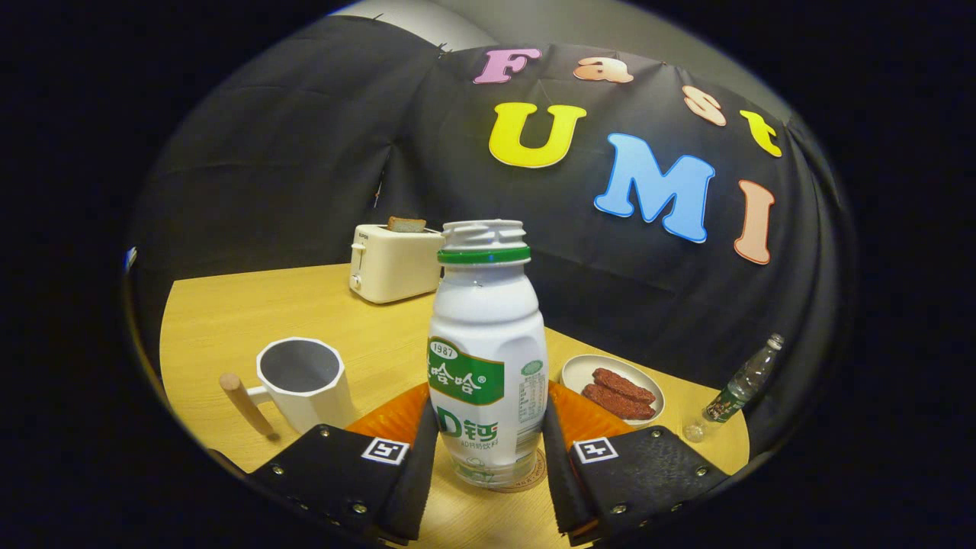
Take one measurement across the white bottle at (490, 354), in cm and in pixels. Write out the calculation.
Physical size ≈ 4.9 cm
Edges: (428, 354), (547, 354)
Size in pixels = 547 - 428 = 119 px
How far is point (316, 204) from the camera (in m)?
0.83
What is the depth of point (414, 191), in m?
1.02
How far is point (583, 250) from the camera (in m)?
0.72
